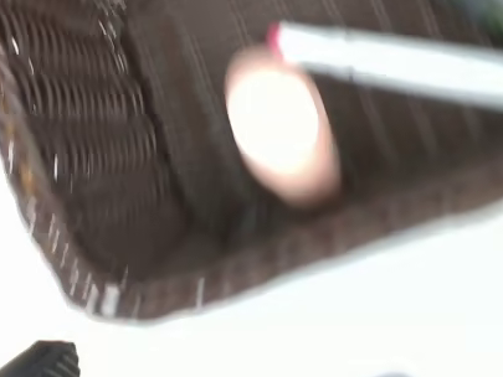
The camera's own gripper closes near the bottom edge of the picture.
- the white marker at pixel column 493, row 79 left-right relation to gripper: right
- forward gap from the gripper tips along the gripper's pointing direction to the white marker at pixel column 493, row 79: 7.7 in
